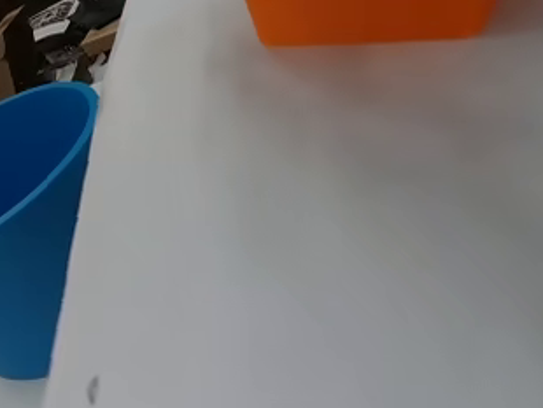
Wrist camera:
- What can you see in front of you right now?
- I see a mostly empty white surface with part of an orange object on it, a blue container beside it, and some clutter in the background.
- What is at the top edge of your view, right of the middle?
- It is the lower part of a smooth orange object, possibly a bin or container.
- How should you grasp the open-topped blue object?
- Pinch its rim gently.
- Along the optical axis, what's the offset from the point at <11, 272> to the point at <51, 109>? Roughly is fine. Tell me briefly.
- 11 centimeters farther.
